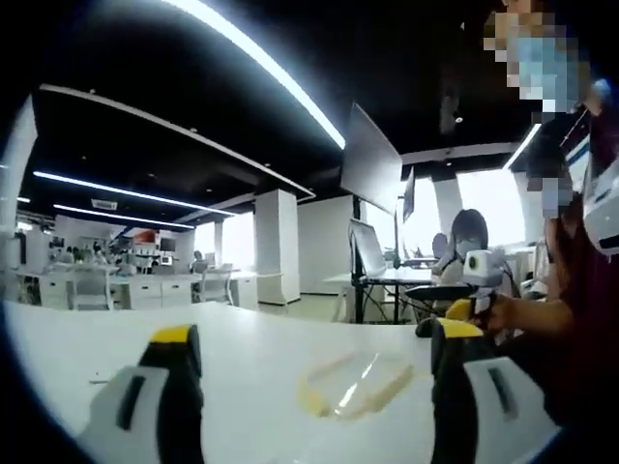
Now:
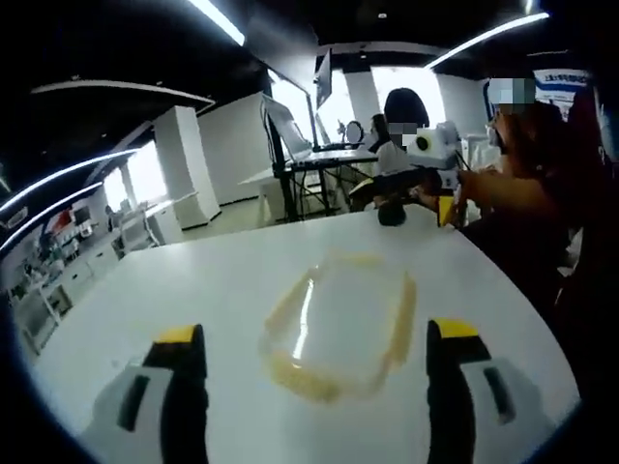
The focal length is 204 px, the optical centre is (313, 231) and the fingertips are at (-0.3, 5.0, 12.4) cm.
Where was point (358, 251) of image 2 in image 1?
[389, 350]
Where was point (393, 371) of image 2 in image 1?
[368, 413]
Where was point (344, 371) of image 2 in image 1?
[339, 403]
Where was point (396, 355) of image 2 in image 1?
[374, 405]
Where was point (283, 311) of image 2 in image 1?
[320, 373]
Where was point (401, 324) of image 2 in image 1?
[388, 390]
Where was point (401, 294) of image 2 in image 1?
[400, 377]
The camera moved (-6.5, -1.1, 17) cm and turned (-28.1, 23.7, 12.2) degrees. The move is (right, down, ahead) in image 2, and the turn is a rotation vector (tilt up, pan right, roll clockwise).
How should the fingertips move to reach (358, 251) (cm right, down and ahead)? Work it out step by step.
Match in image 1: (389, 350)
Lens distortion: too large to triangulate
Depth by eye ≈ 36.1 cm
Right of the camera ≈ 8.2 cm
Down from the camera ≈ 3.6 cm
Offset = (right, down, depth) − fingertips = (8.2, 3.6, 36.1) − (-0.3, 5.0, 12.4) = (8.5, -1.4, 23.7) cm
Between the fingers? no
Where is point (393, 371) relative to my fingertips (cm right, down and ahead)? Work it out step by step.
Match in image 1: (368, 413)
Lens distortion: too large to triangulate
Depth by eye ≈ 14.8 cm
Right of the camera ≈ 7.6 cm
Down from the camera ≈ 13.2 cm
Offset = (right, down, depth) − fingertips = (7.6, 13.2, 14.8) − (-0.3, 5.0, 12.4) = (7.9, 8.2, 2.4) cm
Between the fingers? no
